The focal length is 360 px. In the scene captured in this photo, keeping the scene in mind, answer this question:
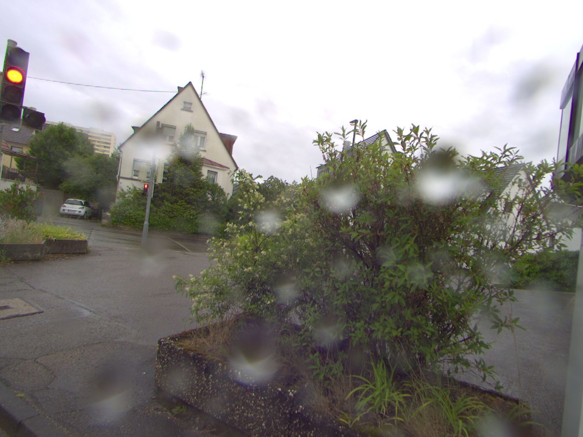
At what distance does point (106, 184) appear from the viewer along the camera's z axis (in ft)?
97.4

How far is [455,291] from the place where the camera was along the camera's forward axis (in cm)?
222

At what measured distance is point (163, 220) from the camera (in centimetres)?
2419

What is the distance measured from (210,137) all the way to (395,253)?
2762cm

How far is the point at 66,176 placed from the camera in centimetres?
3735

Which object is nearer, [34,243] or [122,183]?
[34,243]

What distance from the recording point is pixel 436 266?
211cm

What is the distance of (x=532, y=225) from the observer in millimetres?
2093

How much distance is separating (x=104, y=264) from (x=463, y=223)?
7859 mm

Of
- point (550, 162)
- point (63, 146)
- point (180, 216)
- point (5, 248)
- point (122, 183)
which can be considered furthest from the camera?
point (63, 146)

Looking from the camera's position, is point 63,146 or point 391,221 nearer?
point 391,221

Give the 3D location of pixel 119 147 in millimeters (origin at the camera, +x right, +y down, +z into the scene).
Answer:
(-15148, -6025, 32361)

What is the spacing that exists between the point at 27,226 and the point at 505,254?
29.7 feet

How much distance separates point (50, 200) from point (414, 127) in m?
44.5

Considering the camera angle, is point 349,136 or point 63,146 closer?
point 349,136

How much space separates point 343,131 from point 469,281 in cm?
126

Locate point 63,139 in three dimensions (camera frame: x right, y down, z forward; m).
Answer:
(-23.20, -7.76, 37.54)

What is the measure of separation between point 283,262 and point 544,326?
551cm

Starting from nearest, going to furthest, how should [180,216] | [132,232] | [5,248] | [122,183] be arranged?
[5,248] → [132,232] → [180,216] → [122,183]

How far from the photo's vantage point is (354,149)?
251cm

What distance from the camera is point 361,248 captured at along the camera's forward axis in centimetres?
219

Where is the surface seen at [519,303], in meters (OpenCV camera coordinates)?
(1.27, 0.46, 1.96)

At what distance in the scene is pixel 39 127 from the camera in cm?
571
